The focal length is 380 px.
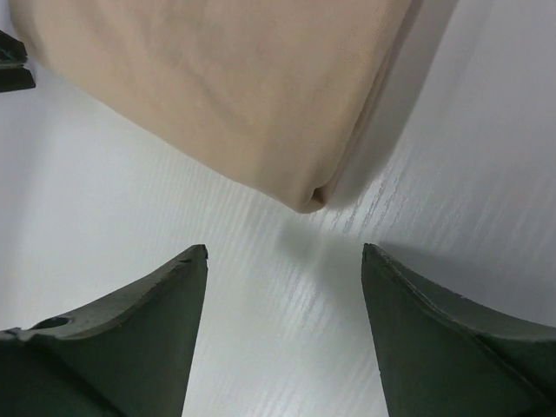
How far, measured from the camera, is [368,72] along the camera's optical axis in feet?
0.455

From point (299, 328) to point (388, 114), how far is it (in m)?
0.100

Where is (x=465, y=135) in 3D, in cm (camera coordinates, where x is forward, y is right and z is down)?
(13.1, 6.6, -2.6)

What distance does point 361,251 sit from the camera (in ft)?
0.501

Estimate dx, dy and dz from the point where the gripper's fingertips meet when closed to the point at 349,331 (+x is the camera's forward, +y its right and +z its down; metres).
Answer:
(0.007, 0.028, 0.034)

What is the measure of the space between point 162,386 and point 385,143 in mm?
113

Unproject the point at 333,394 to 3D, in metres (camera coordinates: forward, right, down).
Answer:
(0.162, 0.024, 0.081)

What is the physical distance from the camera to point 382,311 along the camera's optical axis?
0.379 feet

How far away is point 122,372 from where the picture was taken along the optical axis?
7.4 cm

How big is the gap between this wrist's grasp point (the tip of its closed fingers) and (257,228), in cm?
3.4

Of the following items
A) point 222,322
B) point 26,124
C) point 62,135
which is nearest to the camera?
point 222,322

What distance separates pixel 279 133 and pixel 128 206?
0.398 ft

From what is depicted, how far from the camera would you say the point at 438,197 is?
0.136 meters

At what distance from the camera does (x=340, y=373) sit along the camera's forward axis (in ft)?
0.524

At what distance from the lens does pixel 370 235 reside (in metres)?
0.151

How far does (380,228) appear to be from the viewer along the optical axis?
0.487ft

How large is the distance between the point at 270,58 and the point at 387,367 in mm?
127

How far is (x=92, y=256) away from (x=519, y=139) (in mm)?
251

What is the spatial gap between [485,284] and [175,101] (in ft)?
0.519

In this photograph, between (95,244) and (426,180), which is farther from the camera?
(95,244)

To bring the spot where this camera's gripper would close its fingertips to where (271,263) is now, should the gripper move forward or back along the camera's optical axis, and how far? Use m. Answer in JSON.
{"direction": "forward", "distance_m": 0.027}

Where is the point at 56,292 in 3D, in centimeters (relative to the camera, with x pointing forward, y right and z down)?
(28.2, -16.5, 6.3)

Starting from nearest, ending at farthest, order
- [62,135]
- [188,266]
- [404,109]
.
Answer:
1. [188,266]
2. [404,109]
3. [62,135]

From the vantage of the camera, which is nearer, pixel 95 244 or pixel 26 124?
pixel 95 244

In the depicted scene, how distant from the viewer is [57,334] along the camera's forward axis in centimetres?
6.4

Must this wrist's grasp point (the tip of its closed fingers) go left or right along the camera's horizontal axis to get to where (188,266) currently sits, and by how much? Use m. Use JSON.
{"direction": "left", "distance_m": 0.031}

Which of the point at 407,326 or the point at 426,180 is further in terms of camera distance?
the point at 426,180
